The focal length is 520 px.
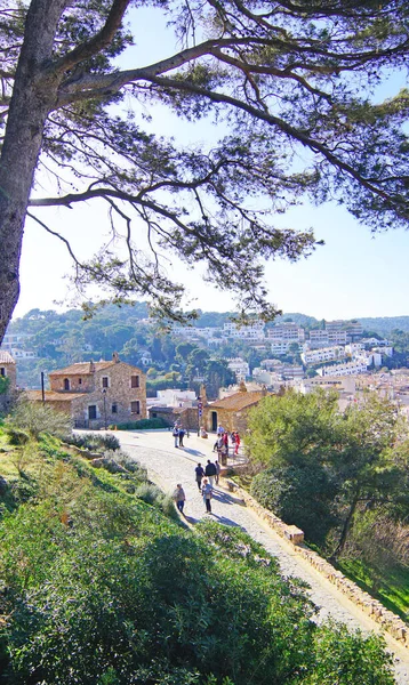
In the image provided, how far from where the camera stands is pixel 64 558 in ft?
12.8

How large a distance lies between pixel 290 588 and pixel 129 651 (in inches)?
77.3

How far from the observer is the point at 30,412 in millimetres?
15016

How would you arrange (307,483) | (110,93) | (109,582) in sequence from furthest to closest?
(307,483) → (110,93) → (109,582)

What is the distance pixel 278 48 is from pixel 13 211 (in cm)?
438

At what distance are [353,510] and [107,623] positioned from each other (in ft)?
40.6

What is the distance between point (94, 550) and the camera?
404 centimetres

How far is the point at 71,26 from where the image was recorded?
24.0 feet

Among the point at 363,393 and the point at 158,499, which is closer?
the point at 158,499

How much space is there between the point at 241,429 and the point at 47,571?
23.4 meters

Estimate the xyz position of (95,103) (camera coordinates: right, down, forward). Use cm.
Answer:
(-167, -366, 788)

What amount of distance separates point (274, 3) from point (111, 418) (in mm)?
28008

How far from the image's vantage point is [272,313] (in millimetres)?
8086

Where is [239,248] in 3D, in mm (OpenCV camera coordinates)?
(527, -1426, 7809)

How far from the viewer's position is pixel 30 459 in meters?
10.2

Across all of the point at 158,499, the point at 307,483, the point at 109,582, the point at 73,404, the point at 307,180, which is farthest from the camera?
the point at 73,404

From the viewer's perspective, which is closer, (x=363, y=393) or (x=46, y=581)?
(x=46, y=581)

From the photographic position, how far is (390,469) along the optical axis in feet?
44.7

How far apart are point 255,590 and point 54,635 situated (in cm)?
148

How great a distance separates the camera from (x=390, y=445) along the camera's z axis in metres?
14.7

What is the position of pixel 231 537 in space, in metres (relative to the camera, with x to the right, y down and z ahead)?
(0.29, 2.08, 5.52)

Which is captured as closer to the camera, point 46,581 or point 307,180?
point 46,581

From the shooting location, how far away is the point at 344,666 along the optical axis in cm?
325
